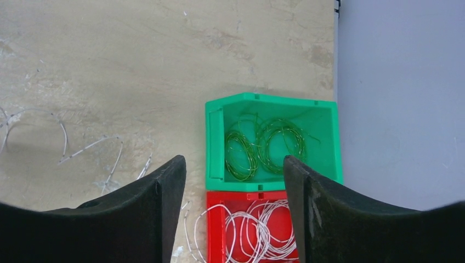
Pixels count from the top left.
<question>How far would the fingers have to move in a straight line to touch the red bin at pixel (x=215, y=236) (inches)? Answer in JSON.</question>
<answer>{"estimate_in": 7.4}</answer>
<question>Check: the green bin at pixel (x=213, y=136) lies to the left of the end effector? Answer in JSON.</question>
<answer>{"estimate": true}</answer>
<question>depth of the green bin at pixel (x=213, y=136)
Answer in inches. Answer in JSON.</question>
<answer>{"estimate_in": 12.6}</answer>
